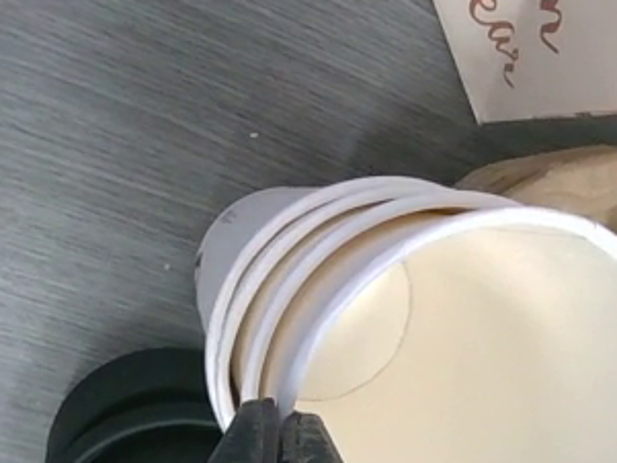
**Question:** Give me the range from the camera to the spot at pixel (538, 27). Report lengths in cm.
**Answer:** 27.0 centimeters.

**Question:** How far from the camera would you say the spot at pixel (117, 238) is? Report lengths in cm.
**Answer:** 29.2 centimeters.

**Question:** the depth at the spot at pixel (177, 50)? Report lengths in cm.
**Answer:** 28.9 centimeters.

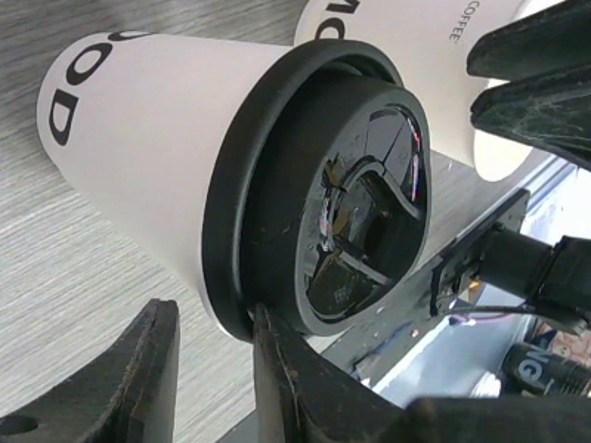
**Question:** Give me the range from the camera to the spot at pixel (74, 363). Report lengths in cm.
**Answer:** 26.5 centimeters.

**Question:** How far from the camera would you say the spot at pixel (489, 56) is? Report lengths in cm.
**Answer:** 19.6 centimeters.

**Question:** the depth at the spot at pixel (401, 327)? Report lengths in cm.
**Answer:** 57.3 centimeters.

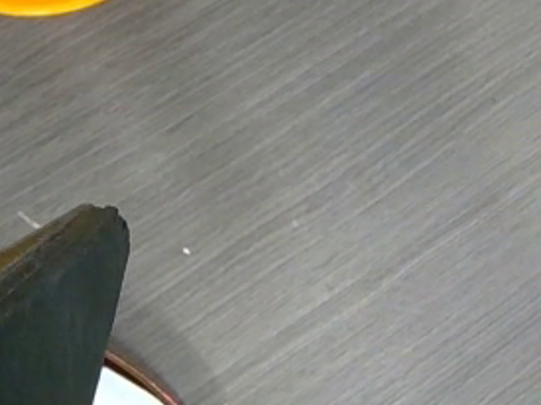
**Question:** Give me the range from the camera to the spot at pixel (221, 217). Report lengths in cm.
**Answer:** 35.1 centimeters.

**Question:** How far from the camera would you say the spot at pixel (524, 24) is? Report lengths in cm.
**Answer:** 36.0 centimeters.

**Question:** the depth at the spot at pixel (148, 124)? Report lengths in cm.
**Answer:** 34.3 centimeters.

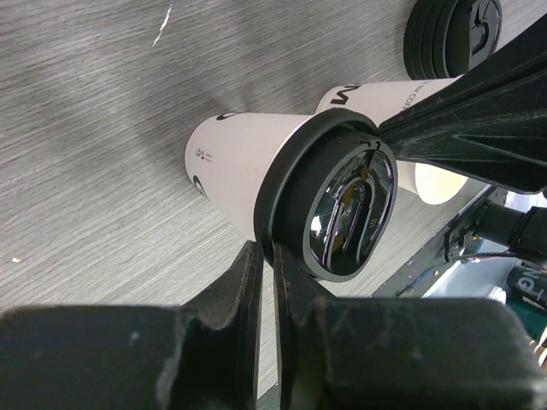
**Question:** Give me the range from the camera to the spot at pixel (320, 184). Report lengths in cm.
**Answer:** 13.1 centimeters.

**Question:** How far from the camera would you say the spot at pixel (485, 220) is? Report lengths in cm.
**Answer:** 55.9 centimeters.

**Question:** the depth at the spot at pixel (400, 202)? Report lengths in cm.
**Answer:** 42.3 centimeters.

